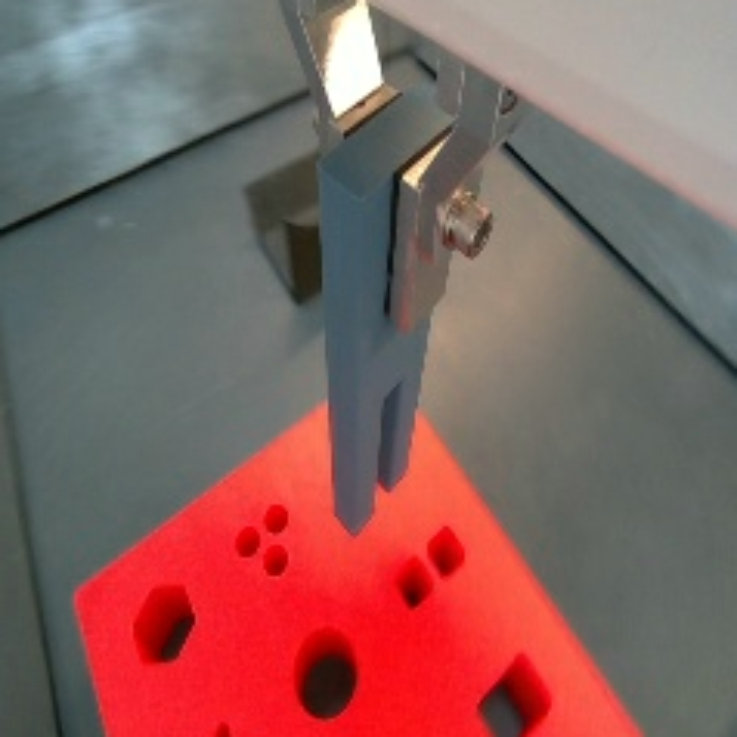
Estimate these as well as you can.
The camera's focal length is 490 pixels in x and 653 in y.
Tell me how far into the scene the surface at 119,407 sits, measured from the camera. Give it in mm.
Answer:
About 398 millimetres.
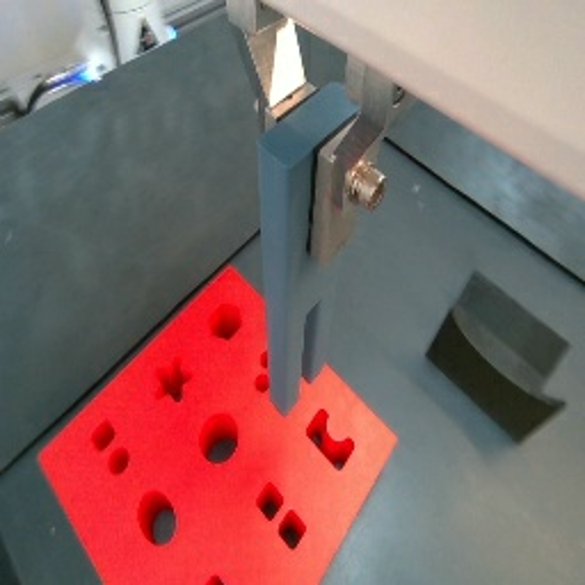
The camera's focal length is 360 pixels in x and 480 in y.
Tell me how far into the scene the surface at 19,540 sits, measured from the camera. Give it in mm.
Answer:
About 326 millimetres.
